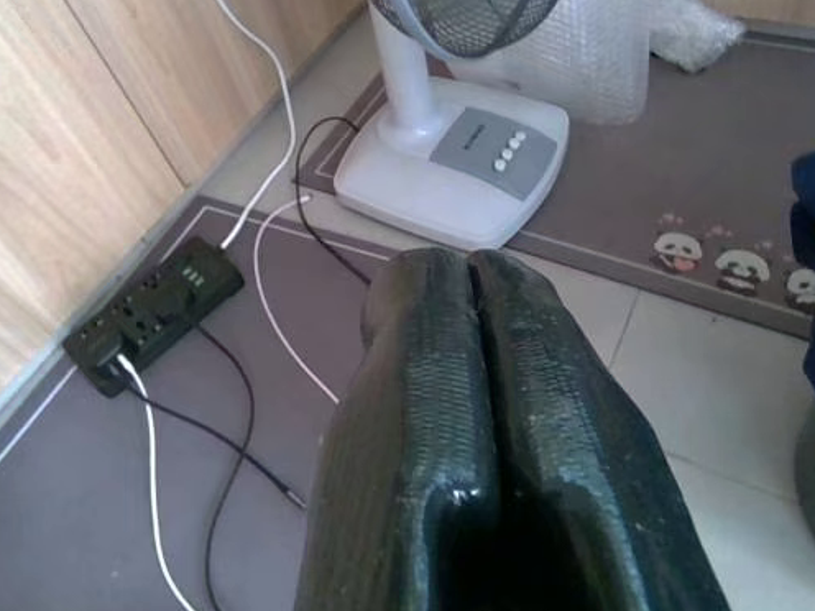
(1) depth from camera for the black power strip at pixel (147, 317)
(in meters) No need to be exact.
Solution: About 0.74 m
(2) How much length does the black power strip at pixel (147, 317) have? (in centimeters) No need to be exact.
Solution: About 20 cm
